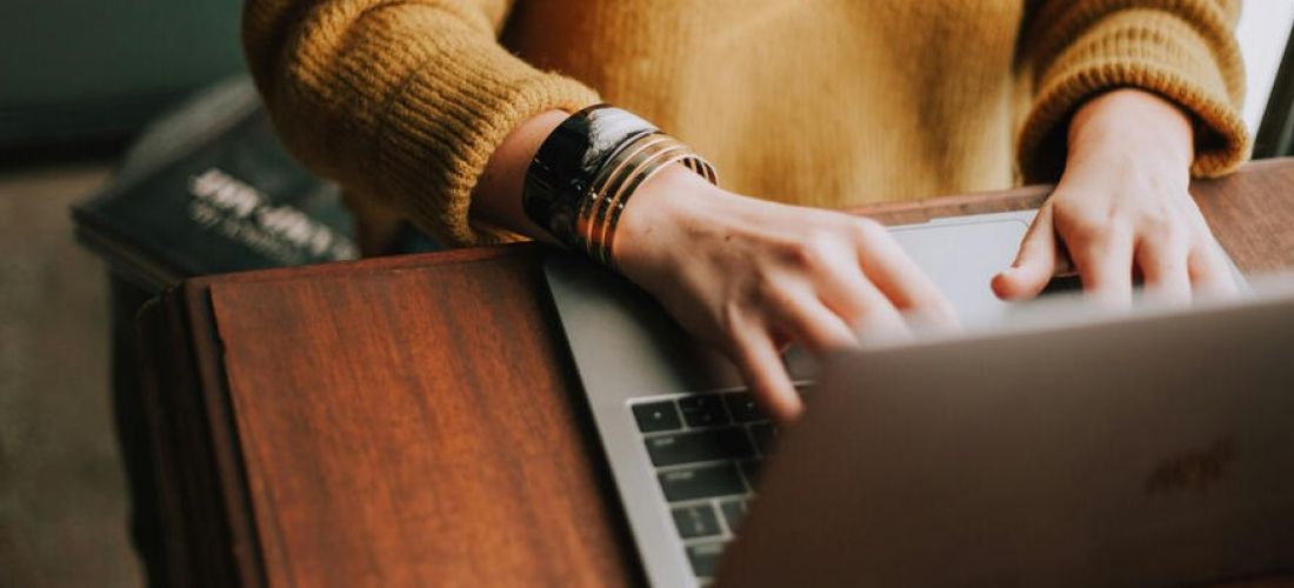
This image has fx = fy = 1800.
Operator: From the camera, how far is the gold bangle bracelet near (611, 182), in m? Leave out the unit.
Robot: 0.772
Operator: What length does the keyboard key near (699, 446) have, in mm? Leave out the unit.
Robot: 39
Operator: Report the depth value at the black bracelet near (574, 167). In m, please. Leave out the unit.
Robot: 0.779
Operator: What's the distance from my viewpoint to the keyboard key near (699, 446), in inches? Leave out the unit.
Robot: 27.2
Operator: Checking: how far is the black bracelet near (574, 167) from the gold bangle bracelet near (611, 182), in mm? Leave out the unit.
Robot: 19
